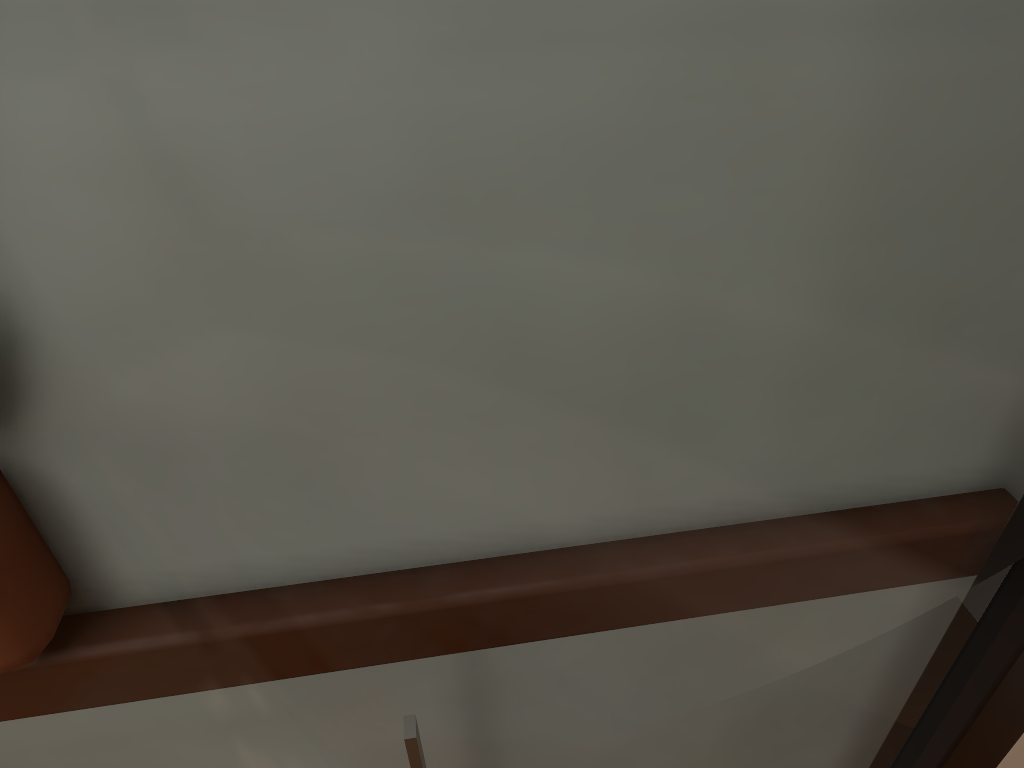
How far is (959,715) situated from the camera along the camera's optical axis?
2.003 feet

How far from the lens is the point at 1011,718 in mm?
605

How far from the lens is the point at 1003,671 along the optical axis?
1.822 feet

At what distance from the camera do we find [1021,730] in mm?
623

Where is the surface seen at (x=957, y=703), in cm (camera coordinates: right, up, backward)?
(39.1, -28.1, -61.1)

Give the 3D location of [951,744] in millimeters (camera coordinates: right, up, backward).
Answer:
(395, -324, -625)

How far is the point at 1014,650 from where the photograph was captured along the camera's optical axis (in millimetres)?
541

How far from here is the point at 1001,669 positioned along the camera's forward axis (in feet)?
1.82

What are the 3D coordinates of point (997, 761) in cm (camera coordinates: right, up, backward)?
(45.8, -35.6, -65.6)

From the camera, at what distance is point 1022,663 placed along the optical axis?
0.55 m

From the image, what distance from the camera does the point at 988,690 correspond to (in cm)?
57.3

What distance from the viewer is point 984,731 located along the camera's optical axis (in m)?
0.61
